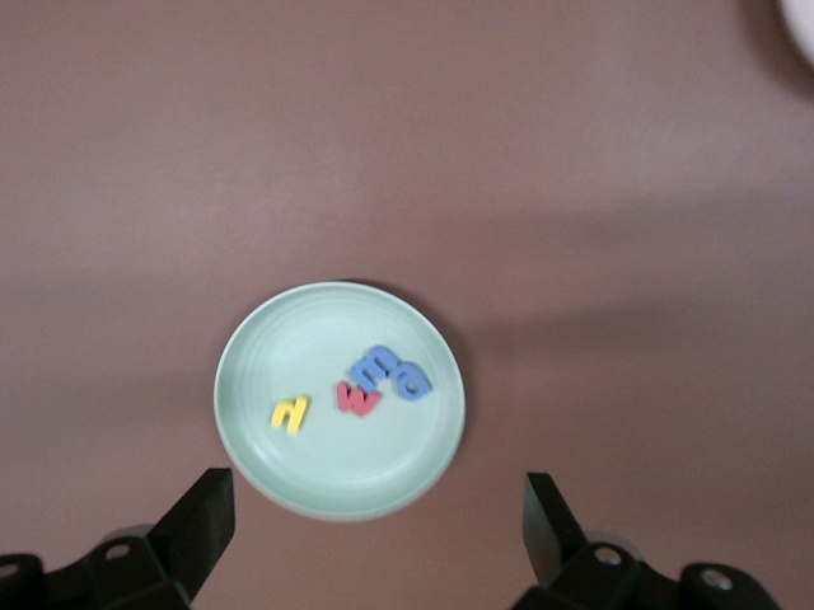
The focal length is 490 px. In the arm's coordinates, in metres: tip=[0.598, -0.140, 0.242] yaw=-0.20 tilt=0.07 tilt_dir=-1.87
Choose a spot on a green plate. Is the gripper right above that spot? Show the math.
Green plate: at (349, 467)
Going straight down, the gripper lands at: (400, 339)
Offset right in the picture ≈ -0.048 m
Offset up in the picture ≈ -0.112 m
Picture right, in the arm's axes = (cos(yaw), sin(yaw)) = (cos(-0.20), sin(-0.20)) = (0.980, -0.199)
Picture up, in the arm's axes = (-sin(yaw), cos(yaw)) = (0.199, 0.980)
Move = offset right × picture right + offset up × picture up = -0.048 × (0.980, -0.199) + (-0.112) × (0.199, 0.980) = (-0.069, -0.100) m
New position = tip + move = (0.598, -0.140) + (-0.069, -0.100) = (0.529, -0.240) m
Length of the move = √((-0.069)² + (-0.100)²) = 0.121 m
Lined up (within 0.02 m)? 0.121 ≥ 0.02, so no
